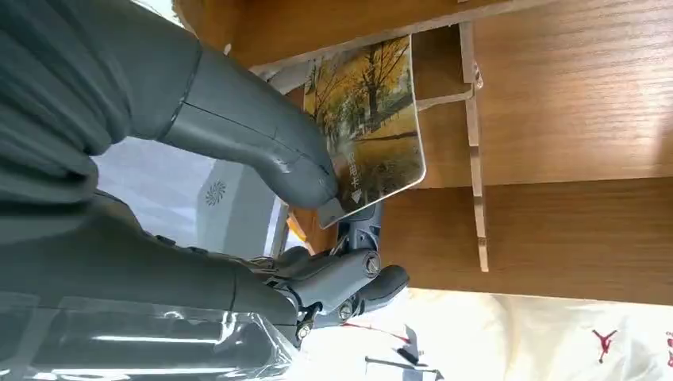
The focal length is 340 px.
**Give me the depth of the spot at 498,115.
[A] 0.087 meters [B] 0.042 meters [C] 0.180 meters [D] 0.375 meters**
C

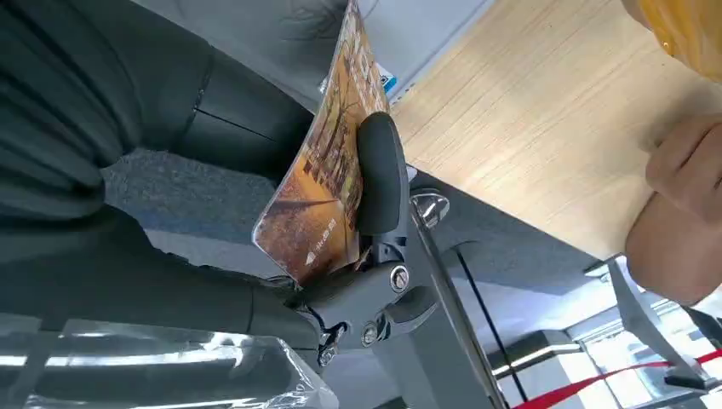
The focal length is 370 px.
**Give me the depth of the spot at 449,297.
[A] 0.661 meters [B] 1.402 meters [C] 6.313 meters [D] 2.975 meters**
B

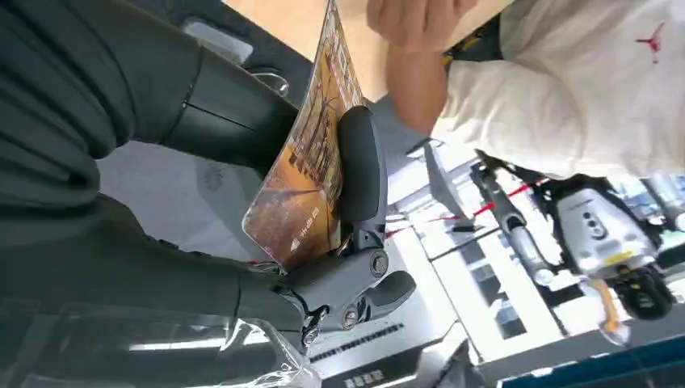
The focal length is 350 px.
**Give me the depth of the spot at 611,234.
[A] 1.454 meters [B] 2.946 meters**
A

